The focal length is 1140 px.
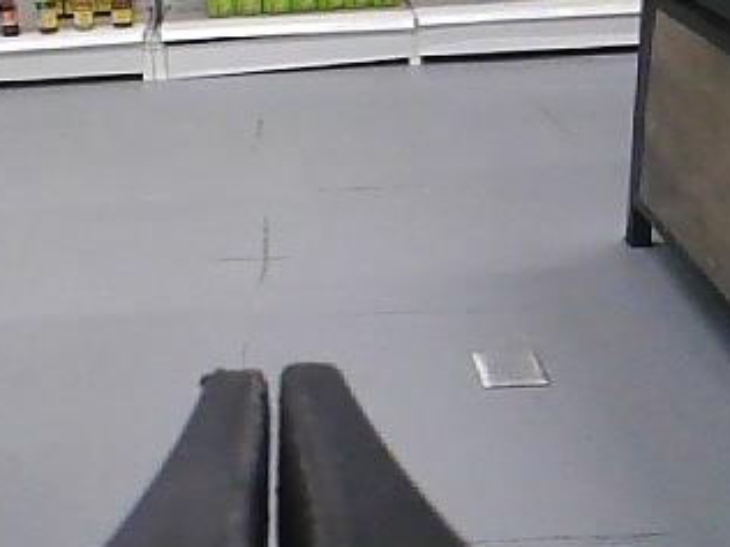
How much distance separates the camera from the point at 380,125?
132.48 inches

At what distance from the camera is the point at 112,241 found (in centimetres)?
264.4

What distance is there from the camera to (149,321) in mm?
2269

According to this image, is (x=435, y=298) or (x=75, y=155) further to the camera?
(x=75, y=155)

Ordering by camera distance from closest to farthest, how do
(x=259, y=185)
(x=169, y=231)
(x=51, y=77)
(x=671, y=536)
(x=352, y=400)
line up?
1. (x=352, y=400)
2. (x=671, y=536)
3. (x=169, y=231)
4. (x=259, y=185)
5. (x=51, y=77)

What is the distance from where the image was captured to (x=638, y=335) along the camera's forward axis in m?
2.181

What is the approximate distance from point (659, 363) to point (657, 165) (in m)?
0.448

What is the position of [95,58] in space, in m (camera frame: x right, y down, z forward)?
(-0.938, -0.747, 3.883)

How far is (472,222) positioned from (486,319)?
0.482 metres

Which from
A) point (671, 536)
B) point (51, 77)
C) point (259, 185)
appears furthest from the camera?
point (51, 77)

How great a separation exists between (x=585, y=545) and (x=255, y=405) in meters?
1.608

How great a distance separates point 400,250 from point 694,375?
28.61 inches

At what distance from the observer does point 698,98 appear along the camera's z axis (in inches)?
81.26

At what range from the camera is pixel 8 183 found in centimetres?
302.0

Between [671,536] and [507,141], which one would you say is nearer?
[671,536]

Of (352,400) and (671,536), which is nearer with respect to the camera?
(352,400)

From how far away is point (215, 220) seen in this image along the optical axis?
8.952 ft

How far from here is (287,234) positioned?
2645 mm

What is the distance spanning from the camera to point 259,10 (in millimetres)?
4039

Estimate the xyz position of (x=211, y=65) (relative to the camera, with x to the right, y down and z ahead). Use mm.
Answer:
(-536, -725, 3922)

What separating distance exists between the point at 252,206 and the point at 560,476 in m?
1.260

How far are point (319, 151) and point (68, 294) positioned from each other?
1.010 metres

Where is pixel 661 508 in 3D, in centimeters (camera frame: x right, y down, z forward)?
(41.7, 33.1, 171.8)
